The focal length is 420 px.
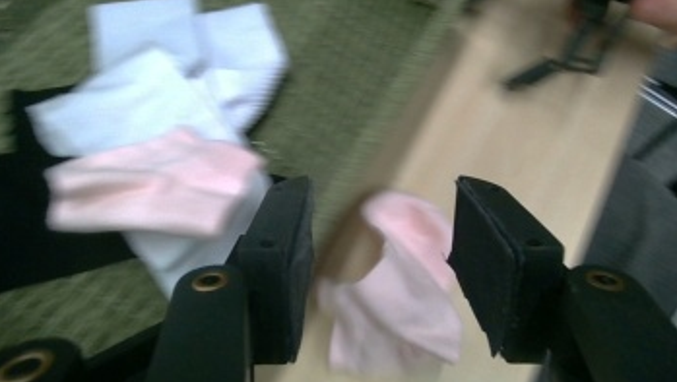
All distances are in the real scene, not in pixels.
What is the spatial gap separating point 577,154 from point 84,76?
1.237 ft

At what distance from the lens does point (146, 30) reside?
286 millimetres

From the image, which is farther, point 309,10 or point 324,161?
point 309,10

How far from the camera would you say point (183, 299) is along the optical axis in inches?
2.53

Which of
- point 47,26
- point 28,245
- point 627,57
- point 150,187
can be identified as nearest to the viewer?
point 150,187

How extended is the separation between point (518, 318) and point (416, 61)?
0.148 m

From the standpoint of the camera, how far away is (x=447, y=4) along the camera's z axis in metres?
0.216

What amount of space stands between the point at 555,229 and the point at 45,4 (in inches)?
15.95

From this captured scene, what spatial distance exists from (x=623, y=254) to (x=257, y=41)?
40.1 centimetres

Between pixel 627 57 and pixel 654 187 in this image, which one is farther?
pixel 654 187

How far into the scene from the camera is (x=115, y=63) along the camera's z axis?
261 mm

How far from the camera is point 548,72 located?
333 millimetres

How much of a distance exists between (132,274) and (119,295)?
14 mm

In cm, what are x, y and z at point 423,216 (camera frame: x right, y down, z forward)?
(5.8, 1.7, 28.6)

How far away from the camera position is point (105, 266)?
251mm

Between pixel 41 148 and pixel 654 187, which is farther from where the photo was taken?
pixel 654 187

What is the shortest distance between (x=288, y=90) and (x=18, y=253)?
19.3 centimetres

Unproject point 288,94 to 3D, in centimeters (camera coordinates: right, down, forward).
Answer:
(-3.7, -7.1, 30.6)

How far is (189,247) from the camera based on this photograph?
227 mm

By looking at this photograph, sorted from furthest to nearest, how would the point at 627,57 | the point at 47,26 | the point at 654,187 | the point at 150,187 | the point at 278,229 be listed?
the point at 654,187 → the point at 627,57 → the point at 47,26 → the point at 150,187 → the point at 278,229

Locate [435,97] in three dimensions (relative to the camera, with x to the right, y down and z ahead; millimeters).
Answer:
(77, -74, 334)

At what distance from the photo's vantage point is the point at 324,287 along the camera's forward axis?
0.907 feet

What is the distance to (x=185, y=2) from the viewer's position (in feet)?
0.968
